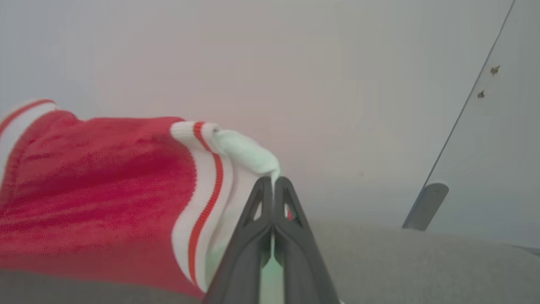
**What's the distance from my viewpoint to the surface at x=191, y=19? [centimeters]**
34.1 cm, roughly.

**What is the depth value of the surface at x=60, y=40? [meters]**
Around 0.385 m.

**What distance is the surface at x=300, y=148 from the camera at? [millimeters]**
426 mm, roughly.

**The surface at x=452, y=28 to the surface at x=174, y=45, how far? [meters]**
Looks like 0.332 m.

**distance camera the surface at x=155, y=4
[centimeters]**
That's 33.7 cm.

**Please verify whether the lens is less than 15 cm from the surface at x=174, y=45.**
No

